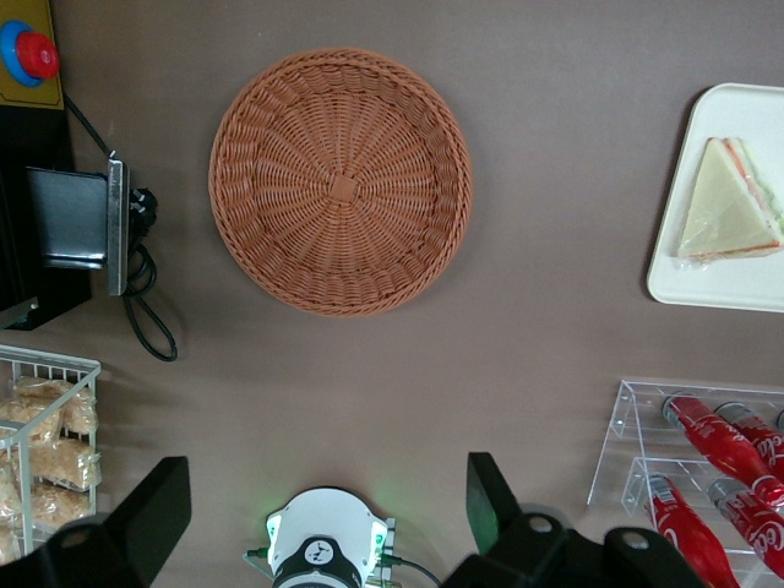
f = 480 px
[request] Judging by the image, how wide do you think the round reddish-brown wicker basket is? Give it in centimeters. A rough figure will do.
[reply] The width across the round reddish-brown wicker basket works out to 29 cm.
[request] How far back from the lens is the cream tray? Give it in centimeters. A rough figure will do.
[reply] Seen from the camera, the cream tray lies at a depth of 62 cm.
[request] How far does the sandwich lie from the point of view of this shot? Give it in centimeters. A rough figure will do.
[reply] The depth of the sandwich is 56 cm.
